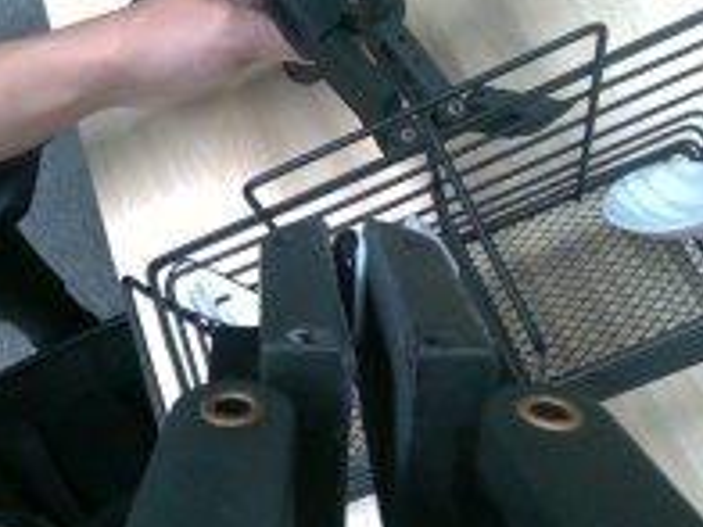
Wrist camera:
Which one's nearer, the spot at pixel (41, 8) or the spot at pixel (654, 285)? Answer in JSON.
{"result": "spot at pixel (654, 285)"}

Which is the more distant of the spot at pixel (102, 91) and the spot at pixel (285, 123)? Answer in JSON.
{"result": "spot at pixel (285, 123)"}

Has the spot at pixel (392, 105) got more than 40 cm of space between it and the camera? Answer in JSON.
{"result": false}

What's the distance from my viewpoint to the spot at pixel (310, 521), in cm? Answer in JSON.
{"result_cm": 8.4}

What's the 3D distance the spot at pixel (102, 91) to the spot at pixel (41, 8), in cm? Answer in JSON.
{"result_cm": 108.3}

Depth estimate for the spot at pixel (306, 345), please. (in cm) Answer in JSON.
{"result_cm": 8.2}

